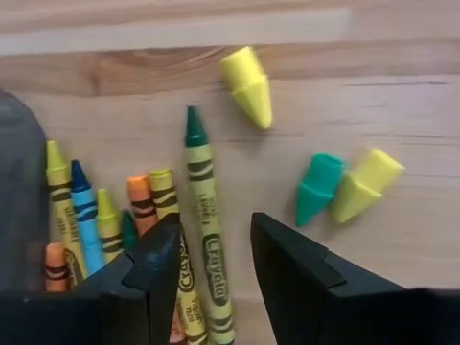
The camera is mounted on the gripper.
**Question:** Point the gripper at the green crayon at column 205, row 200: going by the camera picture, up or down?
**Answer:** up

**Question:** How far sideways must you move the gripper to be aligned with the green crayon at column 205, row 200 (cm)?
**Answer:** left 0.5 cm

